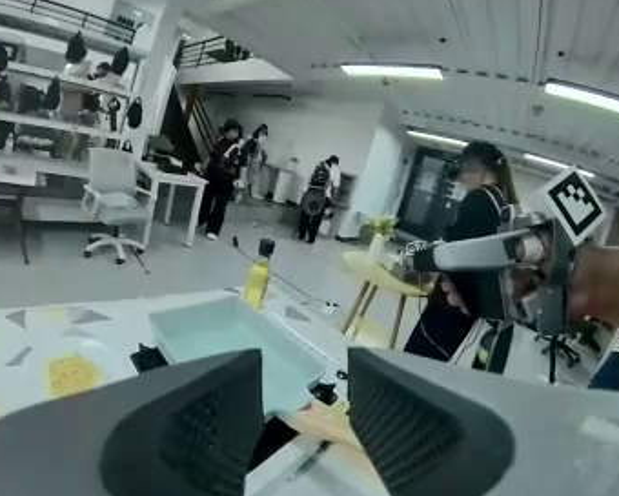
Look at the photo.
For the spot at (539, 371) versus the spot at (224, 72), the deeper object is the spot at (224, 72).
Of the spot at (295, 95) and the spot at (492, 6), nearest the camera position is the spot at (492, 6).
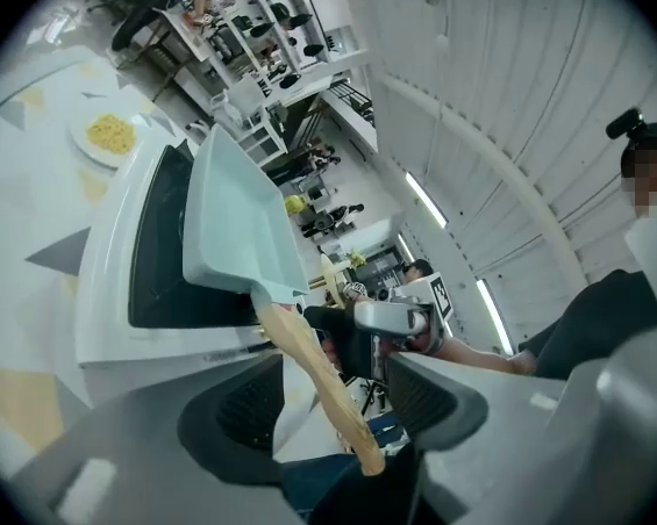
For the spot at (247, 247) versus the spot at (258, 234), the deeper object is the spot at (258, 234).
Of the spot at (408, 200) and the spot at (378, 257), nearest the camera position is the spot at (408, 200).
